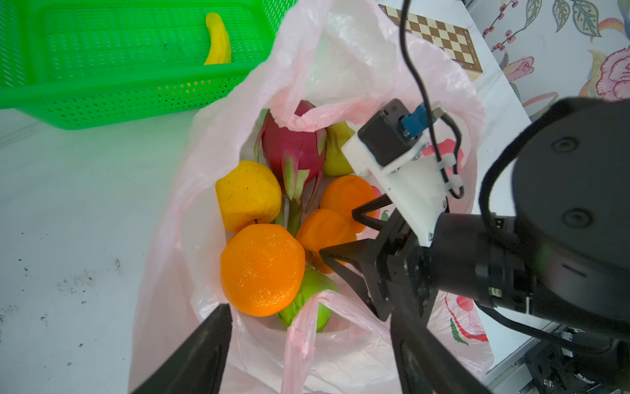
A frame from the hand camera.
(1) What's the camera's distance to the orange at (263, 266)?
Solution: 18.1 centimetres
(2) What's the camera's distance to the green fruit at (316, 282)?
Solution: 23.1 centimetres
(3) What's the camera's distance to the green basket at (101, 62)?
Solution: 29.5 centimetres
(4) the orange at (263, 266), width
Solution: 7.0 centimetres
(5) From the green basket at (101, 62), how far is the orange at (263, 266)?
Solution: 34.5 centimetres
